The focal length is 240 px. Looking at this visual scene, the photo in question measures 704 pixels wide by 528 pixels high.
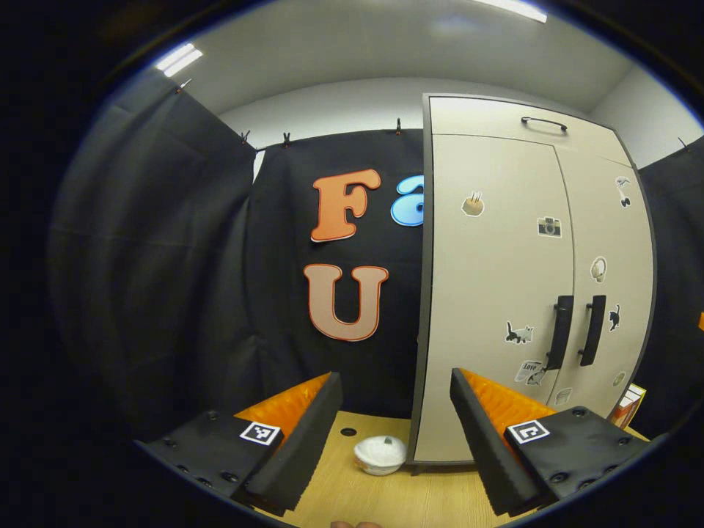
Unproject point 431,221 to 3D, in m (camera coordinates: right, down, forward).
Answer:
(0.142, -0.090, 0.400)

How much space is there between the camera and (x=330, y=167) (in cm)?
98.4

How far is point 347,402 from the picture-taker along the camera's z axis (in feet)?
2.755

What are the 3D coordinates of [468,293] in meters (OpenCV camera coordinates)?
(0.203, 0.060, 0.369)

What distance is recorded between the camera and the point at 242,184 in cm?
96.2

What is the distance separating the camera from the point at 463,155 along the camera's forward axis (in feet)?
1.293

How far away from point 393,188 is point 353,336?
67.9 cm

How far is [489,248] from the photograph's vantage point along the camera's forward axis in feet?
1.196

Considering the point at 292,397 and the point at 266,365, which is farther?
the point at 266,365

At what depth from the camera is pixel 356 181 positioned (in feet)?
3.057

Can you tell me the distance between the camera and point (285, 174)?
1024 millimetres

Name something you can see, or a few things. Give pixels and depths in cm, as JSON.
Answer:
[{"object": "shoe cabinet", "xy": [499, 293], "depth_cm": 35.1}]

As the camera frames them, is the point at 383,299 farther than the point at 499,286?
Yes

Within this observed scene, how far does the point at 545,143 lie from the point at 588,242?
28.9 cm

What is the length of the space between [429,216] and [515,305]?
0.247 metres

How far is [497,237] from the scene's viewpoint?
1.185 ft

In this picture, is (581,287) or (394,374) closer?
(581,287)

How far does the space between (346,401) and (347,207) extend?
92.7cm
